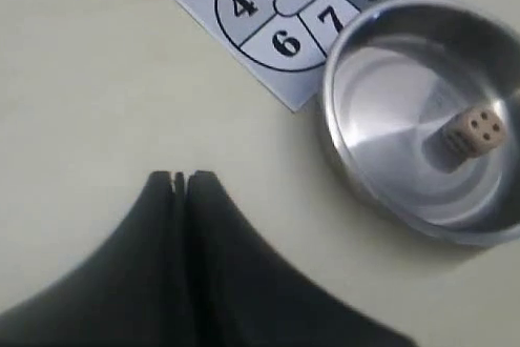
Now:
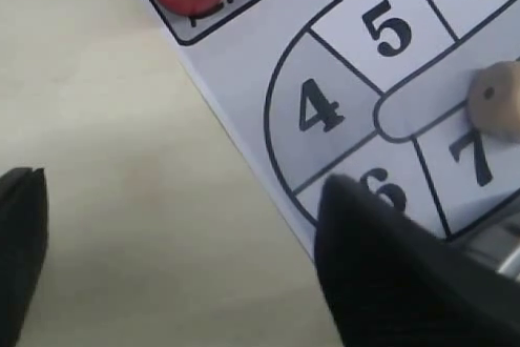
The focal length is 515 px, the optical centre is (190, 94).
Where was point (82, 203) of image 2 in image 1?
[127, 62]
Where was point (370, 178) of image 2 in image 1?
[278, 35]
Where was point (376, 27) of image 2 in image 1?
out of view
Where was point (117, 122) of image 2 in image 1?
[138, 22]
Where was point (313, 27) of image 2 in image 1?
out of view
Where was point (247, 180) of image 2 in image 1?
[212, 43]
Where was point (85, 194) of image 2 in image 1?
[127, 57]
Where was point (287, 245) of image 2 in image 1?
[240, 72]
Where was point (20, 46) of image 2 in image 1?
out of view
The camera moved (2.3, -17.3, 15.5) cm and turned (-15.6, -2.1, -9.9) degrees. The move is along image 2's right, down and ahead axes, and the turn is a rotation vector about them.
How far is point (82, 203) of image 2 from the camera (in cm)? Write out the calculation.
Same point in image 1: (127, 62)
Lens distortion: small
With the camera's turn undone = (127, 62) rotated by (15.6, 2.1, 9.9) degrees = (162, -93)
Shift in y = -93 - 203 = -296 px
Pixels from centre = -93 - 94 = -187 px
Depth = (focal length × move down - pixels from centre × move ahead) / shift = (515 × (-17.3) - (-187) × 15.5) / (-296) = (-8909.5 - (-2898.5)) / (-296) = -6011 / (-296) = 20.3 cm
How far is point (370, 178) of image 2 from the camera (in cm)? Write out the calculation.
Same point in image 1: (278, 35)
Lens distortion: small
With the camera's turn undone = (278, 35) rotated by (15.6, 2.1, 9.9) degrees = (327, -96)
Shift in y = -96 - 178 = -274 px
Pixels from centre = -96 - 94 = -190 px
Depth = (focal length × move down - pixels from centre × move ahead) / shift = (515 × (-17.3) - (-190) × 15.5) / (-274) = (-8909.5 - (-2945)) / (-274) = -5964.5 / (-274) = 21.8 cm
